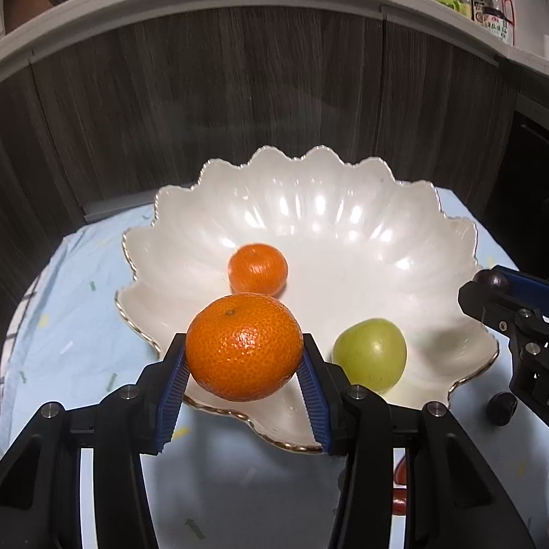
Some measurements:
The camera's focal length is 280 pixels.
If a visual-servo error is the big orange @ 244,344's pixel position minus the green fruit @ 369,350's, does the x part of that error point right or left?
Left.

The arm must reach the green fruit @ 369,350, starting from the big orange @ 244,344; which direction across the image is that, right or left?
Right.

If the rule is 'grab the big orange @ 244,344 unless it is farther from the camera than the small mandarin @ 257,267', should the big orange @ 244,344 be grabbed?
Yes.

